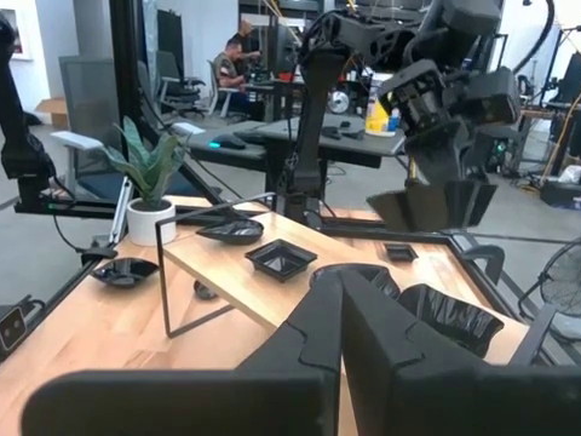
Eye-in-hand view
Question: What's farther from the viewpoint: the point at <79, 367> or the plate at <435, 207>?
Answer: The point at <79, 367>

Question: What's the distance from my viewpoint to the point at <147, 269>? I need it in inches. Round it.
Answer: Approximately 27 inches

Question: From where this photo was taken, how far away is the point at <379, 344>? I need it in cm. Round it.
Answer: Approximately 7 centimeters

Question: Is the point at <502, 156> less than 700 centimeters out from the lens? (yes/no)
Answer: Yes

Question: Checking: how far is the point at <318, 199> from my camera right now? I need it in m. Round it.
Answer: Approximately 0.89 meters

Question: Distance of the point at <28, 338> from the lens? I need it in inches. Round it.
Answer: Approximately 21 inches

